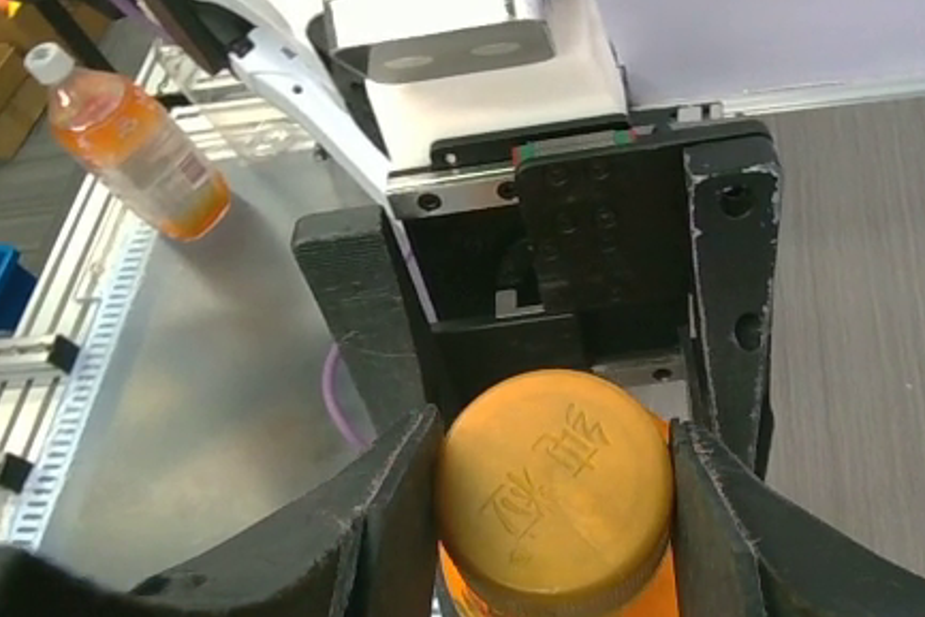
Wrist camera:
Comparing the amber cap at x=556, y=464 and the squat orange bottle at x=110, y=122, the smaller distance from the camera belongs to the amber cap.
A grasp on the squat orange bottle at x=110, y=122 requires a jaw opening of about 8cm.
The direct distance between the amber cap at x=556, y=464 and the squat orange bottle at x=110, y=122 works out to 71cm.
